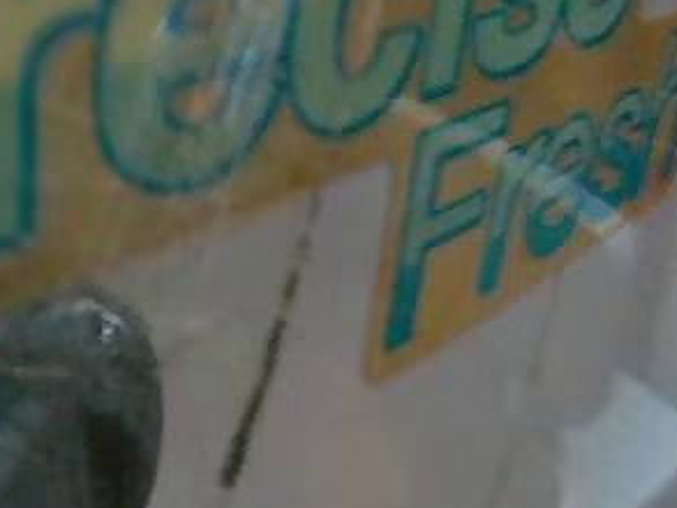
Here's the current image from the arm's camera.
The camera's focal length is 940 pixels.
**Question:** quick q: the surface at [12, 347] under 16 cm from the cam? Answer in JSON.
**Answer:** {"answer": true}

**Question:** Which is the more faraway one, the surface at [100, 462] or the surface at [100, 299]? Answer in JSON.
**Answer:** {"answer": "surface at [100, 299]"}

**Question:** Is the camera more than 5 cm away from the surface at [33, 345]? Answer in JSON.
**Answer:** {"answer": true}

**Question:** In this picture, how far from the camera is the surface at [40, 326]? Answer in cm. Answer in JSON.
**Answer:** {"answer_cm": 8.8}

**Question:** What's the spatial distance between the surface at [40, 326] and the surface at [12, 347]? Answer in cm. Answer in JSON.
**Answer:** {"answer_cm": 0.4}

**Question:** Next, the distance between the surface at [100, 462] and the surface at [100, 299]. Answer in cm. Answer in JSON.
**Answer:** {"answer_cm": 2.5}

